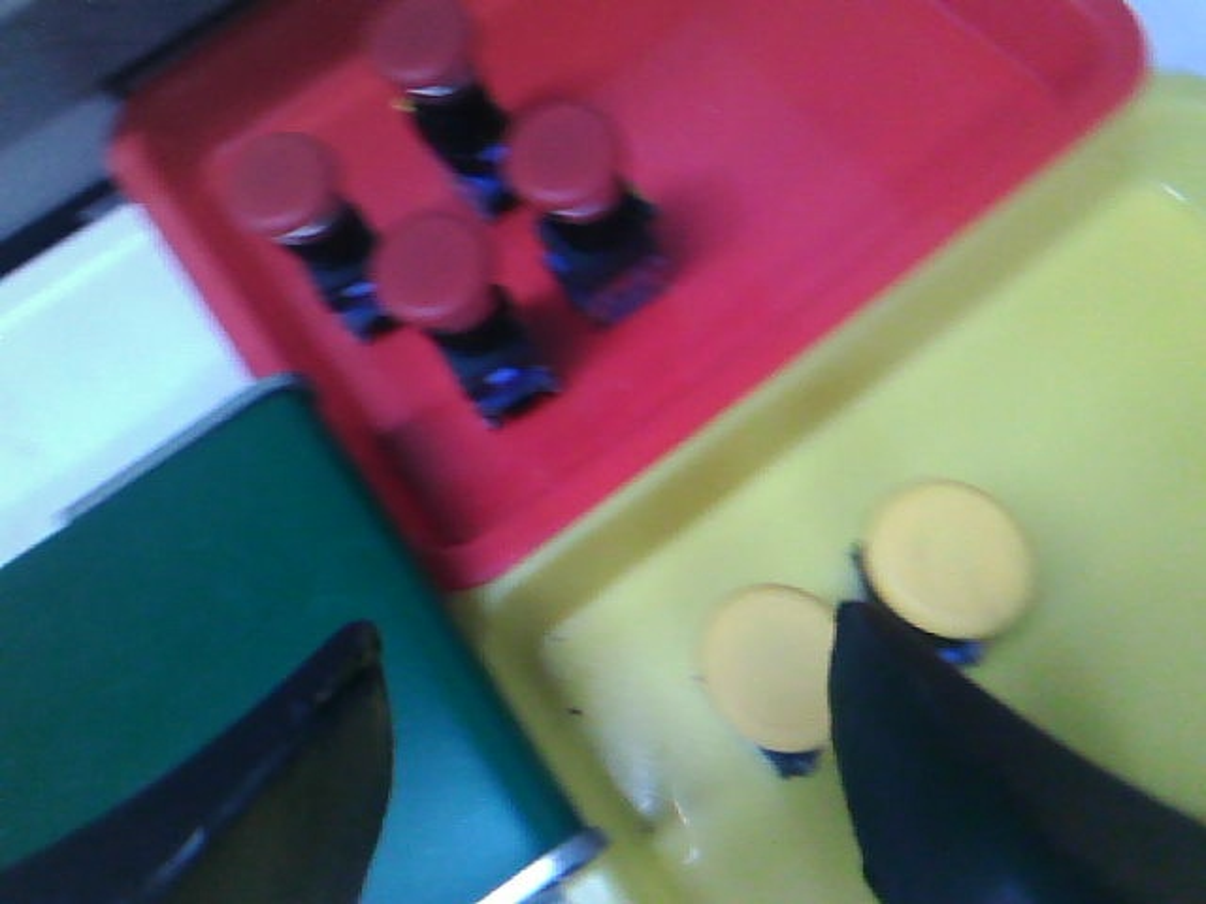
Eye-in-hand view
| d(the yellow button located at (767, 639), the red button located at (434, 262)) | 14.2 cm |
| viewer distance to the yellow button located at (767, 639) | 22.4 cm |
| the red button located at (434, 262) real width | 3.5 cm |
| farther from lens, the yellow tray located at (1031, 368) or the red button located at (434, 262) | the yellow tray |
